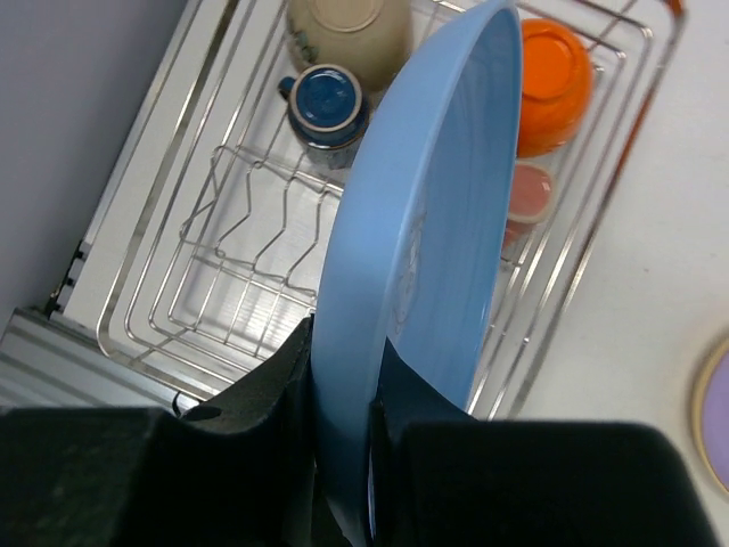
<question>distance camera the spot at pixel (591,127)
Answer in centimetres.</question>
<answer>42.2</answer>
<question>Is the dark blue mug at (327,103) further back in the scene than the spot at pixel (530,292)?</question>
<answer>no</answer>
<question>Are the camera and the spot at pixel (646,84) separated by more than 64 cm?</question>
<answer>no</answer>
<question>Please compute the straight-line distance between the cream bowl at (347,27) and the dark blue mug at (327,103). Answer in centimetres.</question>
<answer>6.9</answer>
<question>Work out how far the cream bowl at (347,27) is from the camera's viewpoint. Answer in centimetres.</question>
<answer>33.8</answer>
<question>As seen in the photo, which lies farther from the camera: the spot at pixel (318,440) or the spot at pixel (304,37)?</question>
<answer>spot at pixel (304,37)</answer>
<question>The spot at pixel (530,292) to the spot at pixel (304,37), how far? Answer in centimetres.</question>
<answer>30.1</answer>
